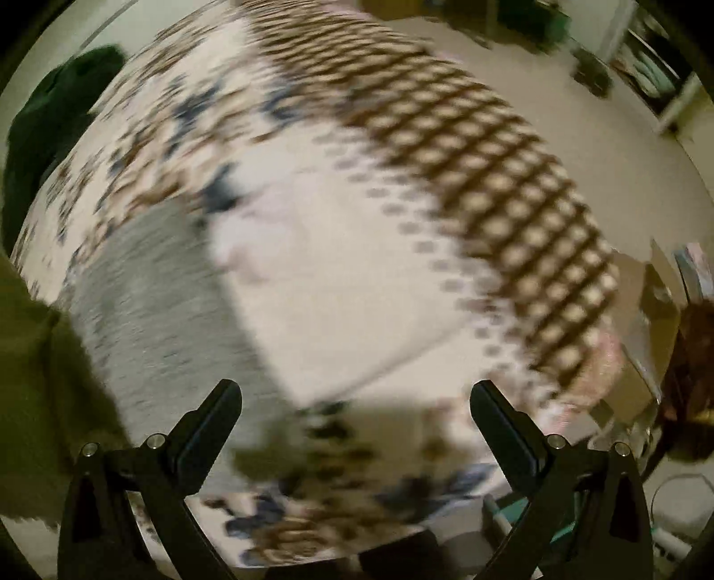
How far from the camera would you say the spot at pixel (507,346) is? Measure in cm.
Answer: 22 cm
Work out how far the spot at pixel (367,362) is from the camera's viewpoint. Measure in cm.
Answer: 23 cm
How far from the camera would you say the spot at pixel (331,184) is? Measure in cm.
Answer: 24 cm
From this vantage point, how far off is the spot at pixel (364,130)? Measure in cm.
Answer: 25 cm
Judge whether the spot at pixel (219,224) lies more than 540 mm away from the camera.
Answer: no
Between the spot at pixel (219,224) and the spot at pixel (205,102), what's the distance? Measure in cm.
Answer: 25 cm
